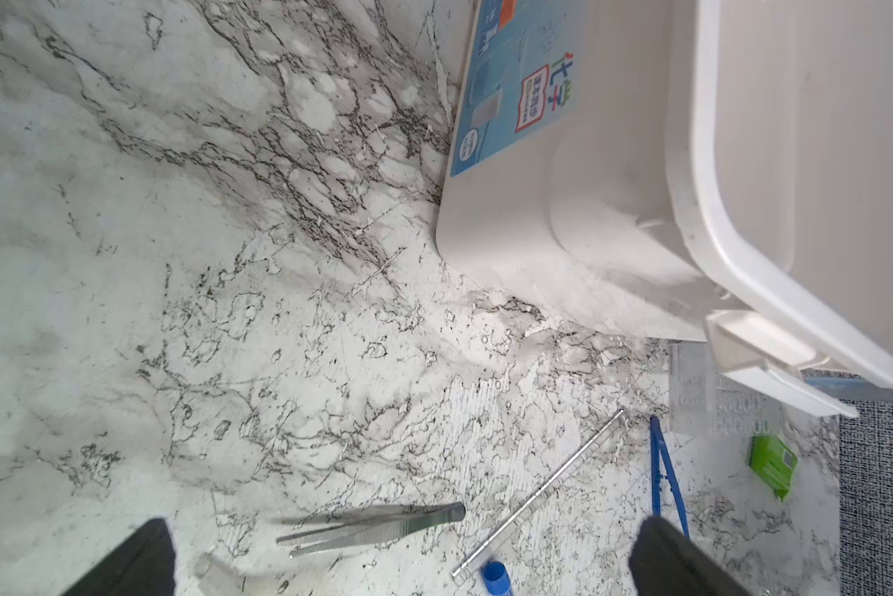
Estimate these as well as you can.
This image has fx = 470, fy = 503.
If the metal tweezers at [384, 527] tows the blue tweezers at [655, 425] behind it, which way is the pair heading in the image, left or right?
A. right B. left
B
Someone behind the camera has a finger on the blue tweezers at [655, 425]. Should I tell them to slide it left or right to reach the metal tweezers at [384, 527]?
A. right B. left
B
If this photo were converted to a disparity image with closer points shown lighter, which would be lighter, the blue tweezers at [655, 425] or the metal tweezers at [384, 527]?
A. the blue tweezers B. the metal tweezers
B
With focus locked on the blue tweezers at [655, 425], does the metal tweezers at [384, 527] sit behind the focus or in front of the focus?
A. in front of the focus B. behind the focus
A
